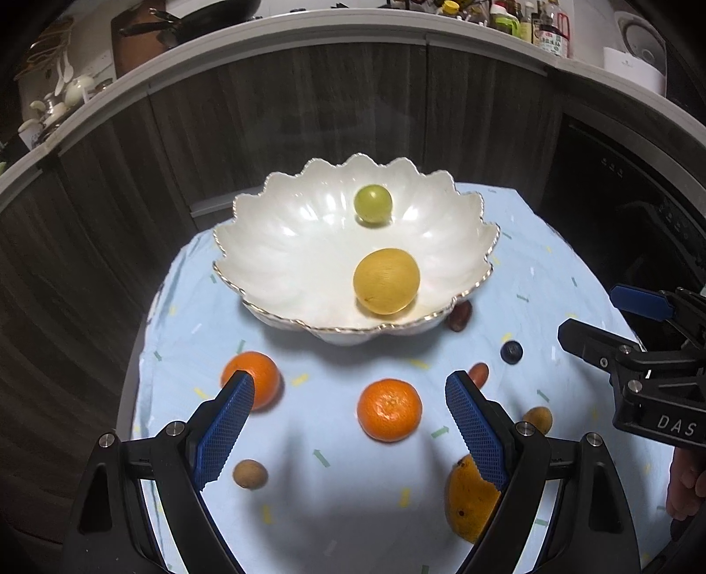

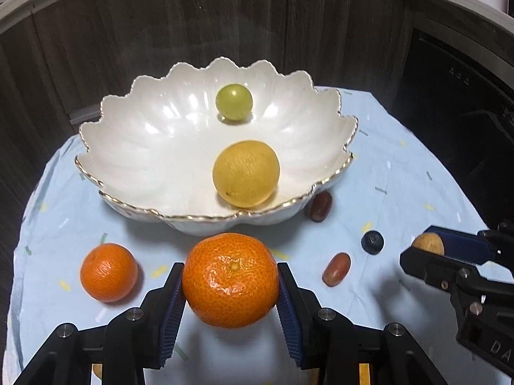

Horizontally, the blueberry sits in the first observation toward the right.
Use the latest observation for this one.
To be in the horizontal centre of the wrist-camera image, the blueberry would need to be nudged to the left.
